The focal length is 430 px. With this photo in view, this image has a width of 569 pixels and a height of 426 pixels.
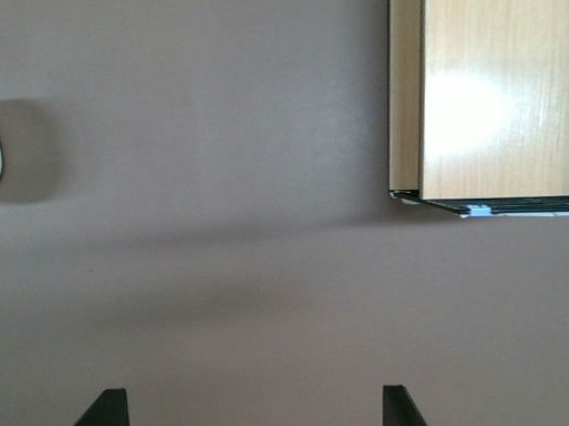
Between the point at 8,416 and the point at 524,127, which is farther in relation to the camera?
the point at 8,416

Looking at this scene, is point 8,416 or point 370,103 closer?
point 370,103

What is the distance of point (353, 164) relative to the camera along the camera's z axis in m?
0.582

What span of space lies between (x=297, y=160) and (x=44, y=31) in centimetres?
37.1

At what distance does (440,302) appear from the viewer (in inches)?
23.54

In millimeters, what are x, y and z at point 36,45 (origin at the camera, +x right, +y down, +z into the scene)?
(-326, -220, 574)

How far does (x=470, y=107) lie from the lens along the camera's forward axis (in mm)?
420

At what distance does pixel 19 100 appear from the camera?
22.90 inches

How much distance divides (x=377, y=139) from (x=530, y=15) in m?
0.218

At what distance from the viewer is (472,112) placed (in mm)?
420

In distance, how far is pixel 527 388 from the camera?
608 millimetres

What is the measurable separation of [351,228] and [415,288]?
0.409ft

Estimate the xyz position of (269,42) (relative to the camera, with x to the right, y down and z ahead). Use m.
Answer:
(-0.020, -0.220, 0.569)

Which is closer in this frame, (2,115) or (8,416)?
(2,115)

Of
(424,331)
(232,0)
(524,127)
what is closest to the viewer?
(524,127)

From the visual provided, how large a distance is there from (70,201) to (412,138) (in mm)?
468

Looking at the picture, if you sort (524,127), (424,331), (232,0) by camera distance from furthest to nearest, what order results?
(424,331) → (232,0) → (524,127)

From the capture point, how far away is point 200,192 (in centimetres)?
59.0

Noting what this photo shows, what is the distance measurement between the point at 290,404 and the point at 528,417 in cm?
35.2

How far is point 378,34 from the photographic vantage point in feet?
1.854

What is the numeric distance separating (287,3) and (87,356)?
1.845 feet

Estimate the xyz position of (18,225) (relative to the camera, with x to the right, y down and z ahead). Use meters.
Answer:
(-0.372, 0.018, 0.599)

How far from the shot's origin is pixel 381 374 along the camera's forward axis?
2.001 feet
